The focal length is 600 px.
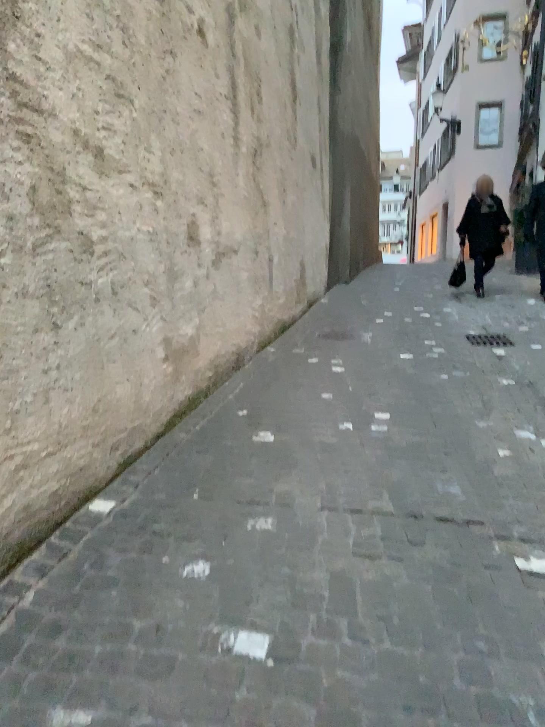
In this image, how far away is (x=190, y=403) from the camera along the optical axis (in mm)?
3455

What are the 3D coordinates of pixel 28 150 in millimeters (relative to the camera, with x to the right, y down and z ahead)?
(-797, -672, 1984)

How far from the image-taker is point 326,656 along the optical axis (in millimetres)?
1589

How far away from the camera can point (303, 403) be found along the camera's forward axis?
3.53 metres

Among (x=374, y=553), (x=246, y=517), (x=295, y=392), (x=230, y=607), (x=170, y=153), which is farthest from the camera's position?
(x=295, y=392)

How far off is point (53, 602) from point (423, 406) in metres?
2.35

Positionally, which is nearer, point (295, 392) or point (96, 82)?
point (96, 82)

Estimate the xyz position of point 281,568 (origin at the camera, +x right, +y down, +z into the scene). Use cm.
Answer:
(3, 69, 197)

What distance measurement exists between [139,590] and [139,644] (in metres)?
0.24

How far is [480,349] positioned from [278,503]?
3.06 metres

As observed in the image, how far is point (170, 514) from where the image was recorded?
7.53 ft

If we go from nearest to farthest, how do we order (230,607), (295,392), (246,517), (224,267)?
(230,607) → (246,517) → (295,392) → (224,267)

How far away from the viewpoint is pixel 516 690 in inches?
58.9

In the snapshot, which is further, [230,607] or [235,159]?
[235,159]

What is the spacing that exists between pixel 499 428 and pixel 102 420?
2041mm

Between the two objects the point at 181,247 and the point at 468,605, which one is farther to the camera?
the point at 181,247

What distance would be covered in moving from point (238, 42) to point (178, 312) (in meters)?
2.27

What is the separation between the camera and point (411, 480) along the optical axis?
260 cm

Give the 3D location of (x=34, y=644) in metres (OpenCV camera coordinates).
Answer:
(-0.64, 0.77, 1.62)

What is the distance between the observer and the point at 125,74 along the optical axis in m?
2.61

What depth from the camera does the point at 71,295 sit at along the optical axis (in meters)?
2.23

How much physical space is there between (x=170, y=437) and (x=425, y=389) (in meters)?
1.70

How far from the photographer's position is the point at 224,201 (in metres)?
3.97
